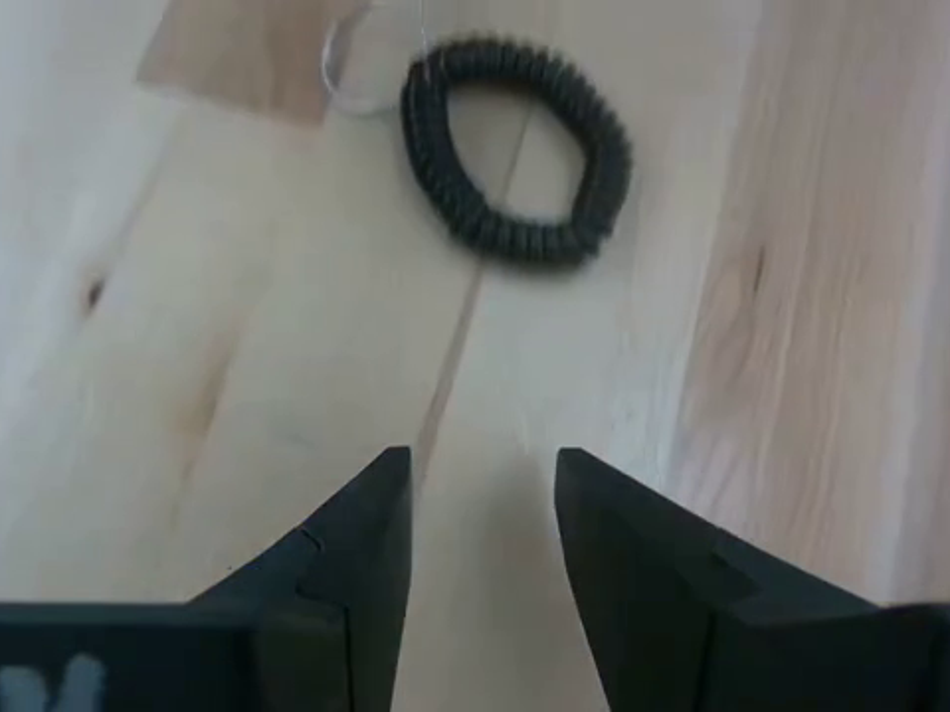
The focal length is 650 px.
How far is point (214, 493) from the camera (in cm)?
12.2
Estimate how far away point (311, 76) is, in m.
0.142
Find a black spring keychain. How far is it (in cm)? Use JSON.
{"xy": [511, 66], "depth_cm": 14.0}
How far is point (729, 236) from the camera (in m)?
0.130
